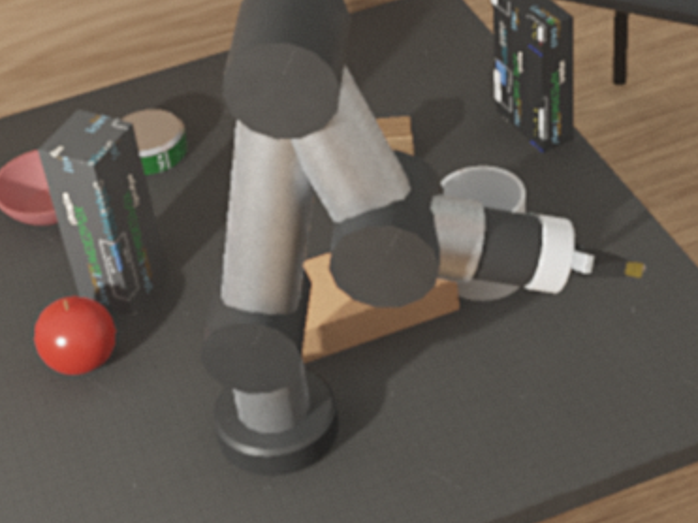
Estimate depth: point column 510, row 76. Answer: around 170 centimeters
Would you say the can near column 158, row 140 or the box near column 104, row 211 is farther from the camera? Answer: the can
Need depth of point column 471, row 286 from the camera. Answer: around 153 centimeters
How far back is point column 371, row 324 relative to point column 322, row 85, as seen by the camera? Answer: around 39 centimeters
